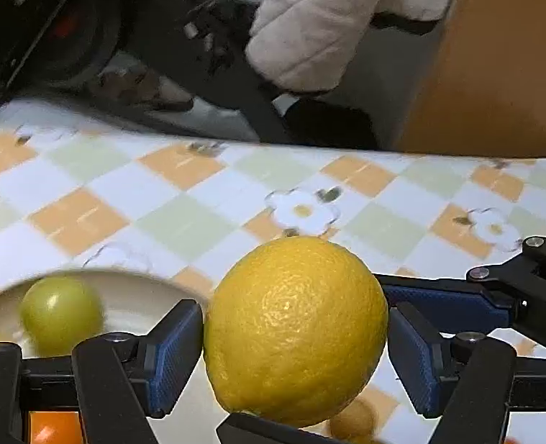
Operator: Do you think pixel [271, 283] or pixel [148, 285] is closer to the camera?
Robot: pixel [271, 283]
Operator: Depth to pixel [50, 160], please.
Robot: approx. 0.405 m
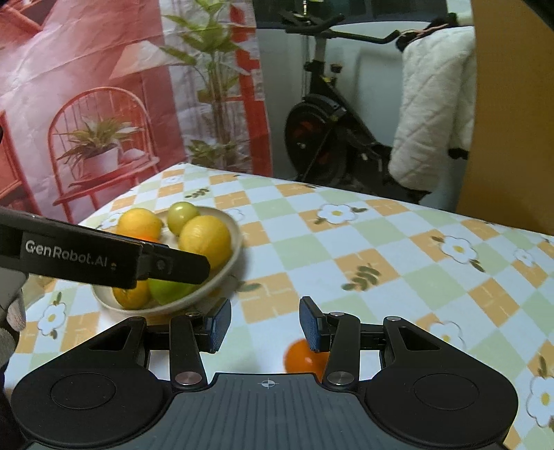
Operator: Do you think pixel [315, 188] or pixel [146, 193] is closer to the camera?
Robot: pixel [315, 188]
Operator: Depth to pixel [244, 236], please.
Robot: approx. 0.333 m
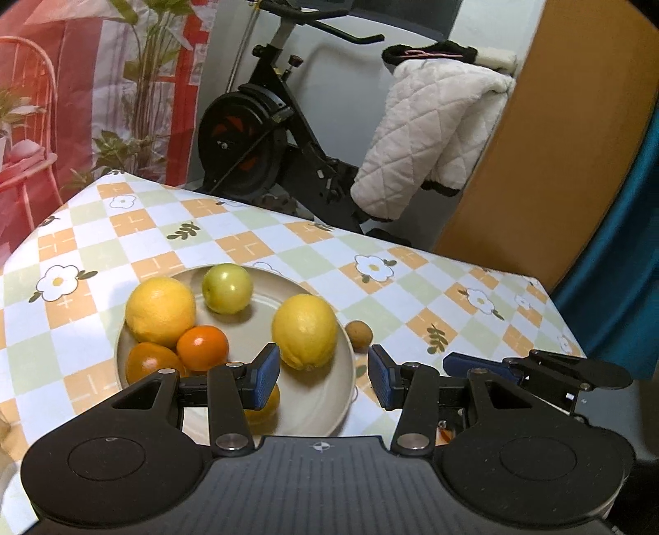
Operator: Do you think pixel [540, 329] or pixel [511, 146] is closer to the camera?
Robot: pixel [540, 329]
Operator: Depth to pixel [356, 289], please.
Robot: approx. 0.365 m
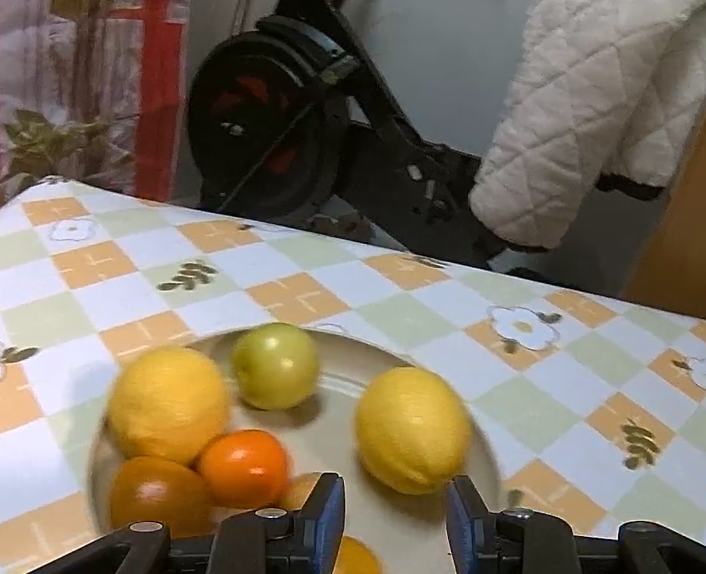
Operator: Do you think pixel [473, 10] or pixel [631, 512] is closer to the camera?
Robot: pixel [631, 512]
Operator: Depth to pixel [142, 506], please.
Robot: approx. 0.196 m
